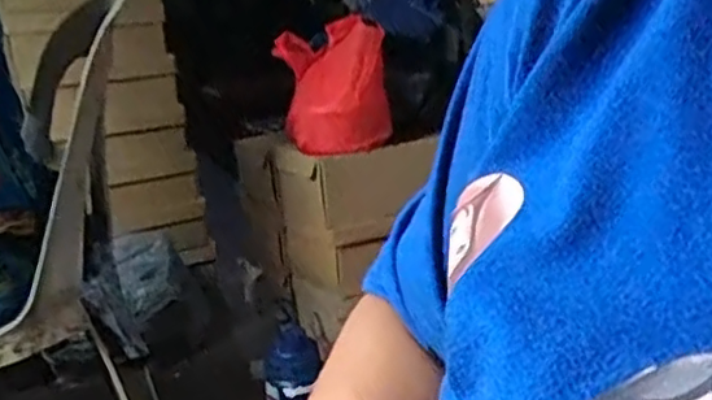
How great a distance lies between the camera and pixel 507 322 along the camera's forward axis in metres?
0.186

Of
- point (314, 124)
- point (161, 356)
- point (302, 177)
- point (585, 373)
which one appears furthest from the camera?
point (161, 356)

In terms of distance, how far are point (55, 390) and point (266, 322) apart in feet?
1.653

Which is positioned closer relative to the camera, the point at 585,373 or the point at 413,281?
the point at 585,373

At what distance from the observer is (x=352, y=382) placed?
327 millimetres

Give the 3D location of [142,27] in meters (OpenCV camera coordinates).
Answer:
(-0.479, -0.385, 1.826)

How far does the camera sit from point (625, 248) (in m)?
0.181

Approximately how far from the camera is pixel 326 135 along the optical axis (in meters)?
1.119

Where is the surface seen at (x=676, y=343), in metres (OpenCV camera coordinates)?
(0.065, 0.029, 0.162)

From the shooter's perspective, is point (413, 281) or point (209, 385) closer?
point (413, 281)

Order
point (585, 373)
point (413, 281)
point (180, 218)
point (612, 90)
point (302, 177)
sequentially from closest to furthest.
1. point (585, 373)
2. point (612, 90)
3. point (413, 281)
4. point (302, 177)
5. point (180, 218)

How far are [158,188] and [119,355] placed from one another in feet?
2.970

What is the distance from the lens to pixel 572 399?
16.6 cm

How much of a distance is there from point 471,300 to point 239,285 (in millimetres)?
1669

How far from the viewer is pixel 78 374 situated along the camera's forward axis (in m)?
1.546

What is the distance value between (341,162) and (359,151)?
34mm

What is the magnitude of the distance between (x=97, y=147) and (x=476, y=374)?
0.912m

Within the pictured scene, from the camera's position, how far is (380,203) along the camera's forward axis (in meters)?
1.192

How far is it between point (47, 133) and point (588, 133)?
52.79 inches

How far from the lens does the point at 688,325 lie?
0.536 ft

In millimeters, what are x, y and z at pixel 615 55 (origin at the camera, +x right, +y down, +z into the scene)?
(65, -36, 202)

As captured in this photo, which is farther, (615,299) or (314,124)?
(314,124)

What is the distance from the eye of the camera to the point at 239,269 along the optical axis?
6.030ft
